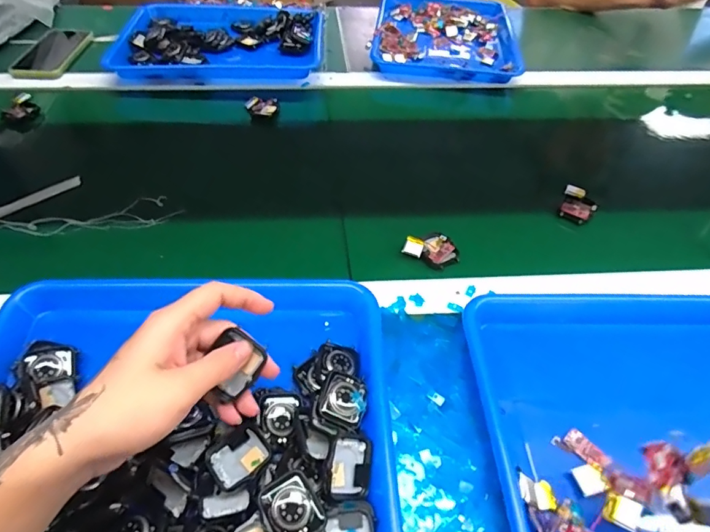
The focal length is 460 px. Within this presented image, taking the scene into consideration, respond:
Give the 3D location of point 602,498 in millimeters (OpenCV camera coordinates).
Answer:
(176, 166, 339)

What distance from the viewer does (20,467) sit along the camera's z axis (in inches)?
9.08

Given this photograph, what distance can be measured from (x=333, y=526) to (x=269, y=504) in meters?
0.049

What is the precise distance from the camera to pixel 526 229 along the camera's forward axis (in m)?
0.548

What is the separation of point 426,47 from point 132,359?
72.9cm

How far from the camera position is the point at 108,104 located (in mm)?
669

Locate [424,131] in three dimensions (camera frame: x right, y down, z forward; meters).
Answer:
(0.108, -0.211, 0.712)

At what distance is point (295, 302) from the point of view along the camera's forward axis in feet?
1.393

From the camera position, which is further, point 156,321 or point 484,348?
point 484,348

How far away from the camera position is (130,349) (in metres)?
0.269

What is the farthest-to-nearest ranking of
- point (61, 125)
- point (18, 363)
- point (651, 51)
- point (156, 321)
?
point (651, 51) > point (61, 125) > point (18, 363) > point (156, 321)

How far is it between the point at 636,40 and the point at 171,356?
127.1 centimetres

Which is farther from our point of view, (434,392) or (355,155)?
(355,155)

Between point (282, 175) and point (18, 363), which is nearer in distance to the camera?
point (18, 363)

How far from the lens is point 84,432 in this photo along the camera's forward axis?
0.240m

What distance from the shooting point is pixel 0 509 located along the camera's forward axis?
0.227 meters

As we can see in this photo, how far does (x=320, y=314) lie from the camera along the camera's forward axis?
42.8cm

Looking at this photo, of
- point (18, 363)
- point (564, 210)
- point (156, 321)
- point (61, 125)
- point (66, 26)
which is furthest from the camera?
point (66, 26)

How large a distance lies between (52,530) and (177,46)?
0.673 meters

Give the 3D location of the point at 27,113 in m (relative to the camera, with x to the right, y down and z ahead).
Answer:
(-0.465, -0.216, 0.622)

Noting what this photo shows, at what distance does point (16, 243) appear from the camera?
0.487m

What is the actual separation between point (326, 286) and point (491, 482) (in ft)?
0.683

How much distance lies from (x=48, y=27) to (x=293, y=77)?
494mm
